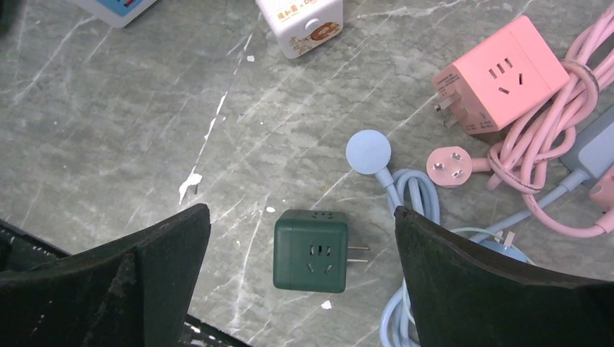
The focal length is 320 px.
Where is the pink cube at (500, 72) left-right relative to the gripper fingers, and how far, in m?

right: 0.14 m

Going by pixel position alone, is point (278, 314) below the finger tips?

yes

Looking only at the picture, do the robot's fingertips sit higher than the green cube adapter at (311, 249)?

yes

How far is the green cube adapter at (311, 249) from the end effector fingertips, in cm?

around 10 cm

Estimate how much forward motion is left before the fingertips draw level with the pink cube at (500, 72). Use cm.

around 11 cm

